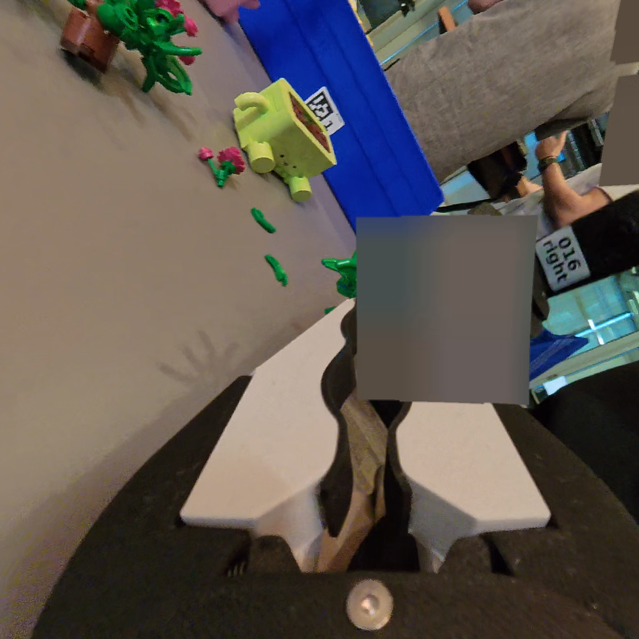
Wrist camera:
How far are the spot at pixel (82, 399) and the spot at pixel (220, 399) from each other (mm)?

42 millimetres.

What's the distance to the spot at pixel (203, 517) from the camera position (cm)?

6.6 centimetres.

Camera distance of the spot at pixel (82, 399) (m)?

0.109 metres.

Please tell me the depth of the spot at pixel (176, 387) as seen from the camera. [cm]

13.6 centimetres.

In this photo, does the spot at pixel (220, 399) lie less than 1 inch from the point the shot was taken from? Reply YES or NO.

NO.

